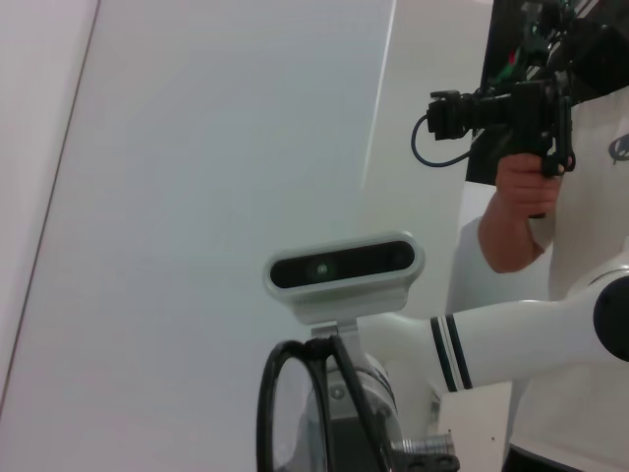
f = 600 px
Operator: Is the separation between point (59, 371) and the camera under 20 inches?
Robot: no
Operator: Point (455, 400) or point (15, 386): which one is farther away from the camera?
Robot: point (455, 400)
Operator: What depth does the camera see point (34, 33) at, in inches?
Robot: 26.2
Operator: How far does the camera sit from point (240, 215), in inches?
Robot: 29.9
